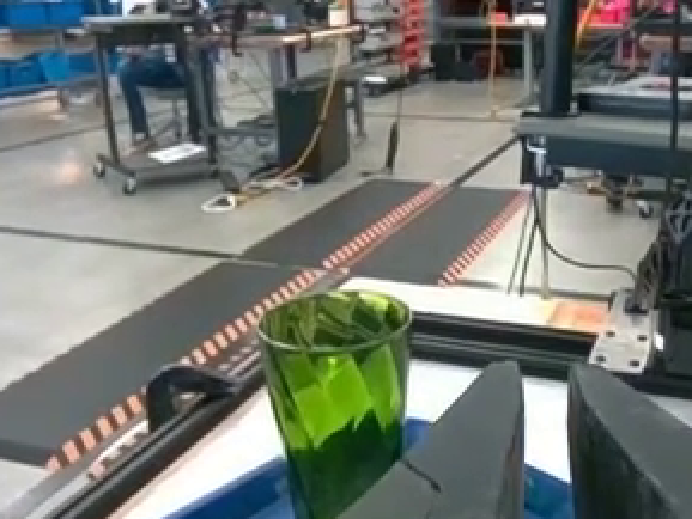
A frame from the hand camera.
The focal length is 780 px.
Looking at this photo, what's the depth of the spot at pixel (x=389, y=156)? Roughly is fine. 501 cm
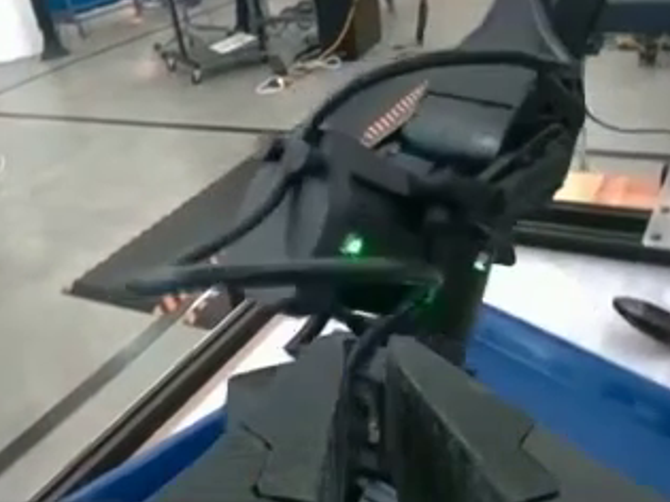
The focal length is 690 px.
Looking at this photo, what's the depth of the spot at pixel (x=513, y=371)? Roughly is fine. 53 cm
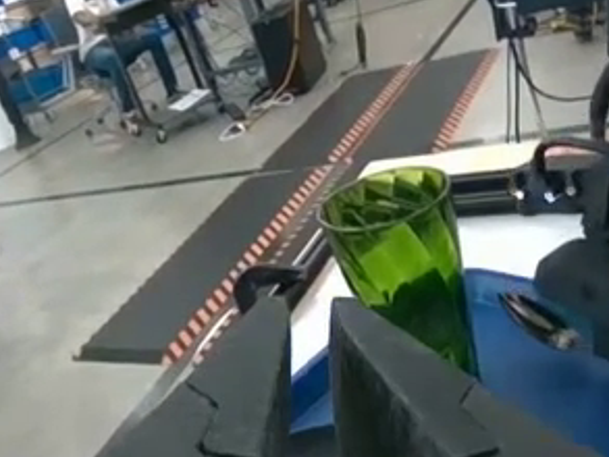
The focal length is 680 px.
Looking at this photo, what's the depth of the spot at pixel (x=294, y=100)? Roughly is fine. 461 cm
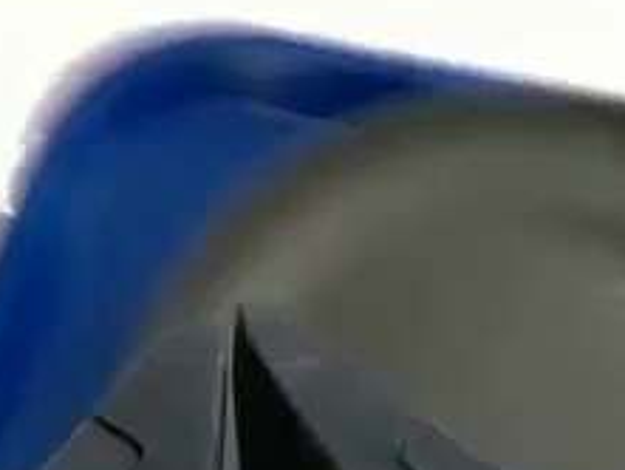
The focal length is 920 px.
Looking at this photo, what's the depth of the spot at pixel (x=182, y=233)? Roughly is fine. 32 cm
